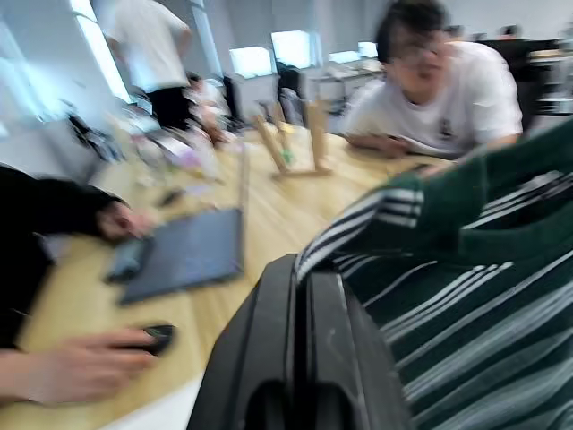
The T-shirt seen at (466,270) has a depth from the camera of 113 millimetres.
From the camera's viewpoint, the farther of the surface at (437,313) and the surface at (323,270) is the surface at (437,313).
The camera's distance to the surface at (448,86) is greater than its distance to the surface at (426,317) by 673 millimetres.
